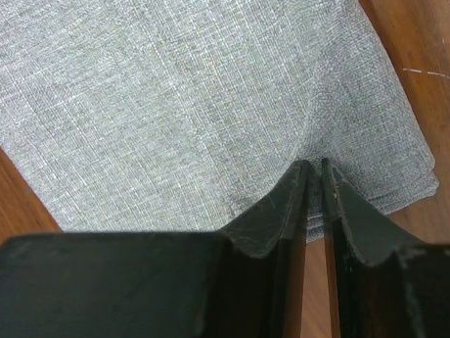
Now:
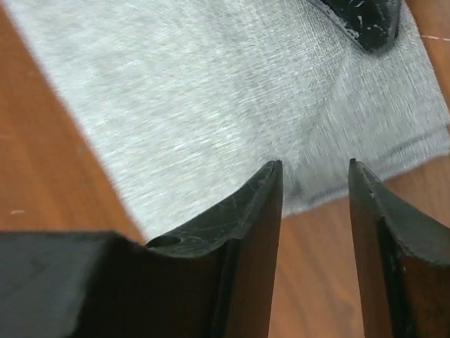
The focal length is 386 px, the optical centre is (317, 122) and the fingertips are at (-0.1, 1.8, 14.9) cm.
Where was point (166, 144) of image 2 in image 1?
[121, 185]
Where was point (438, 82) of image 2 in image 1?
[419, 124]
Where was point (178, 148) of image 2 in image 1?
[134, 190]
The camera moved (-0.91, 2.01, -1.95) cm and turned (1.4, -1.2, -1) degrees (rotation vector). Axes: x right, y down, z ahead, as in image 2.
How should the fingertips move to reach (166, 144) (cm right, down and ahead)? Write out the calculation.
In image 1: (121, 185)
Lens distortion: small
Corrected for the turn = (121, 185) rotated by (-1.4, 1.2, 1) degrees = (129, 191)
Shift in y = 191 - 144 = 47 px
Pixels from centre = 191 - 122 = 69 px
Depth = (focal length * move down - pixels from centre * move ahead) / shift = (386 * 2.01 - 69 * (-1.95)) / 47 = (775.86 - (-134.55)) / 47 = 910.41 / 47 = 19.4 cm
Right of the camera = (x - centre x) * depth / focal length = (166 - 317) * 19.4 / 386 = -7.6 cm
Down from the camera = (y - centre y) * depth / focal length = (144 - 122) * 19.4 / 386 = 1.1 cm
Offset = (right, down, depth) - fingertips = (-7.6, 1.1, 19.4) - (-0.1, 1.8, 14.9) = (-7.5, -0.7, 4.5) cm
Between the fingers? no
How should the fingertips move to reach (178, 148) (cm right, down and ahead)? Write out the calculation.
In image 1: (134, 190)
Lens distortion: small
Corrected for the turn = (134, 190) rotated by (-1.4, 1.2, 1) degrees = (142, 196)
Shift in y = 196 - 148 = 48 px
Pixels from centre = 196 - 122 = 74 px
Depth = (focal length * move down - pixels from centre * move ahead) / shift = (386 * 2.01 - 74 * (-1.95)) / 48 = (775.86 - (-144.3)) / 48 = 920.16 / 48 = 19.2 cm
Right of the camera = (x - centre x) * depth / focal length = (178 - 317) * 19.2 / 386 = -6.9 cm
Down from the camera = (y - centre y) * depth / focal length = (148 - 122) * 19.2 / 386 = 1.3 cm
Offset = (right, down, depth) - fingertips = (-6.9, 1.3, 19.2) - (-0.1, 1.8, 14.9) = (-6.8, -0.5, 4.3) cm
Between the fingers? no
